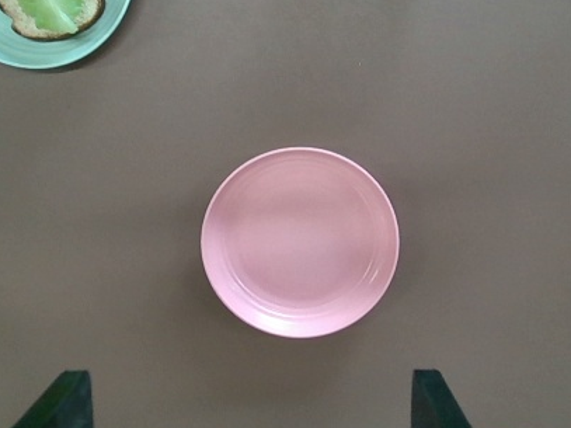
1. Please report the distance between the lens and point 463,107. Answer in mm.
534mm
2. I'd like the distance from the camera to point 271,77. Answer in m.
0.530m
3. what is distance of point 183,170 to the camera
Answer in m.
0.554m
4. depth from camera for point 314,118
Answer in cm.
54.0cm
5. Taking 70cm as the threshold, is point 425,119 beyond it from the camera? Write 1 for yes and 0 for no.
0
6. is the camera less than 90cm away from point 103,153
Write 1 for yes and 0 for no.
1
